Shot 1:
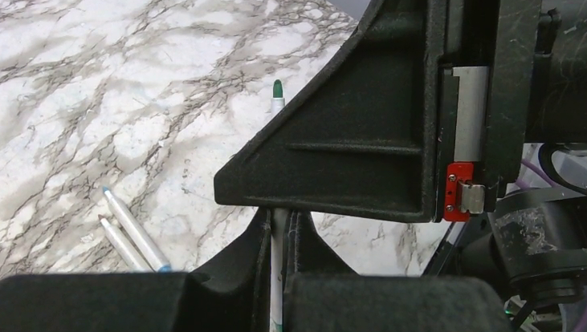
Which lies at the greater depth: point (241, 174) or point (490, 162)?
Point (241, 174)
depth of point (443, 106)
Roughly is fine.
About 4 inches
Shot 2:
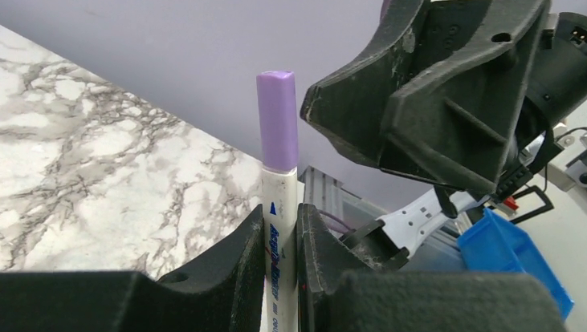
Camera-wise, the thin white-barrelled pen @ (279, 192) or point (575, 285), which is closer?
The thin white-barrelled pen @ (279, 192)
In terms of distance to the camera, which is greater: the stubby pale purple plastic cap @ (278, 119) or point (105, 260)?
Point (105, 260)
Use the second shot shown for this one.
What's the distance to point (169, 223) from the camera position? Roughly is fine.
About 18 inches
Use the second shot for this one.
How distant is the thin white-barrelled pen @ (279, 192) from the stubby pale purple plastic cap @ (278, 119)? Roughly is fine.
About 1 inch
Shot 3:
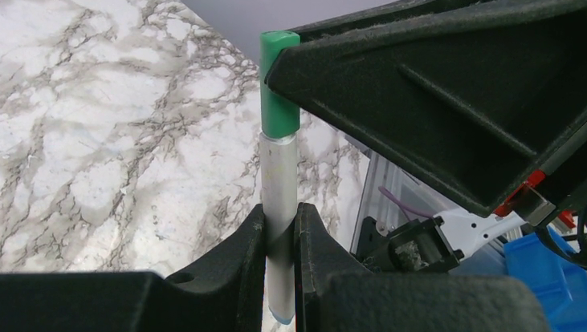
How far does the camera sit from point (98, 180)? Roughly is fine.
About 15 inches
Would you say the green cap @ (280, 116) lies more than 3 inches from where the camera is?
Yep
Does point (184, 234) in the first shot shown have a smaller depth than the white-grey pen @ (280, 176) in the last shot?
Nope
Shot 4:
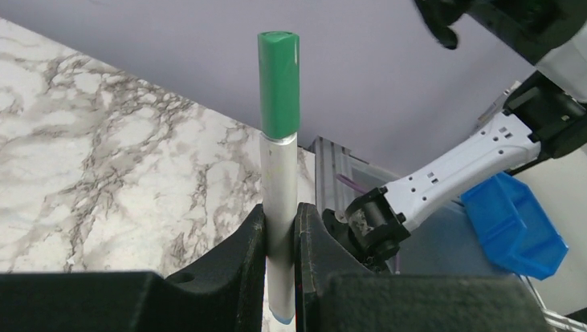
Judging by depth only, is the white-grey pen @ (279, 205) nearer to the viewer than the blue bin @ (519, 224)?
Yep
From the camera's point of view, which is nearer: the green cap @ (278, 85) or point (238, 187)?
The green cap @ (278, 85)
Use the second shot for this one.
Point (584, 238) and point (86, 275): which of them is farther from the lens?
Point (584, 238)
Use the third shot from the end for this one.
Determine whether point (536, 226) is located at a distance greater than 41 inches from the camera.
Yep
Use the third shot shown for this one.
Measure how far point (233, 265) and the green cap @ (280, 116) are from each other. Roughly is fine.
About 2 inches
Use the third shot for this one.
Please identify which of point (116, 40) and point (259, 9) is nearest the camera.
Point (116, 40)
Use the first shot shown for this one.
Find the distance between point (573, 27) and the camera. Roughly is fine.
About 4 inches
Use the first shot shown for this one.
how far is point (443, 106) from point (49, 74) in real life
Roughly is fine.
About 18 inches
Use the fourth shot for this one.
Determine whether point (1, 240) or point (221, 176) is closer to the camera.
Point (1, 240)
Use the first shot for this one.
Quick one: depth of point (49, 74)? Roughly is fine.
About 16 inches
